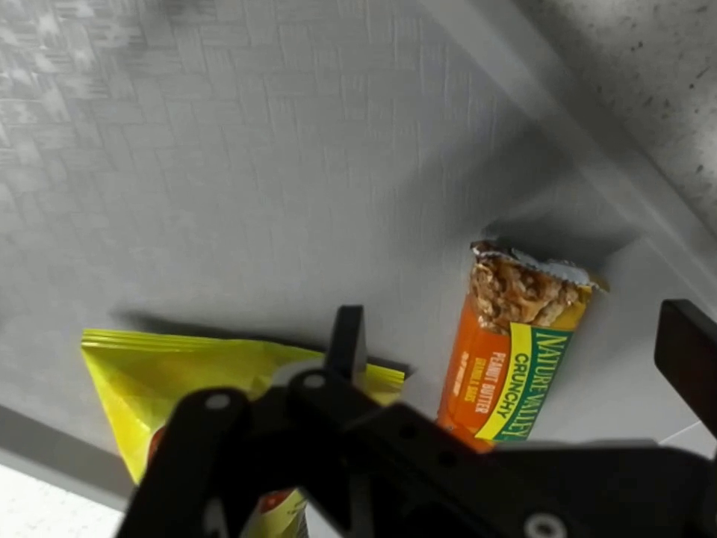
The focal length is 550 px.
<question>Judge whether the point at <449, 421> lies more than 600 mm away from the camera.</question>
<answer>No</answer>
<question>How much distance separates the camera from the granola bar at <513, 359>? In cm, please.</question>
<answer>21.1 cm</answer>
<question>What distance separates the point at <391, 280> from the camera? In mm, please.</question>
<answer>223 mm</answer>
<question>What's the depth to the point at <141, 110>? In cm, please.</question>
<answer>18.8 cm</answer>
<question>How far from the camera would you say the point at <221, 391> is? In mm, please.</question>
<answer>113 mm</answer>
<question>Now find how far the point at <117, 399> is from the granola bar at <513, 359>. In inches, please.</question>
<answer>6.0 in</answer>
